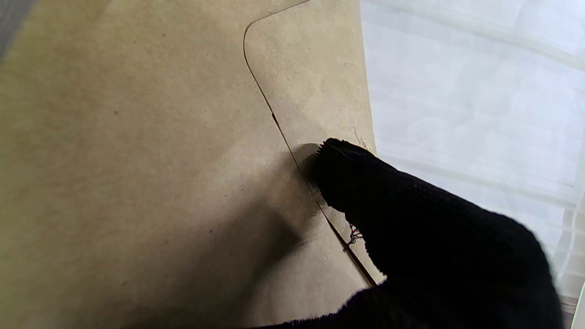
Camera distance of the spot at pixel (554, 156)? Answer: I'd say 57.4 cm.
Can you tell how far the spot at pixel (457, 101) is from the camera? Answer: The camera is 54.9 cm from the spot at pixel (457, 101).
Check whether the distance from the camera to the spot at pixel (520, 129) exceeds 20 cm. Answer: yes
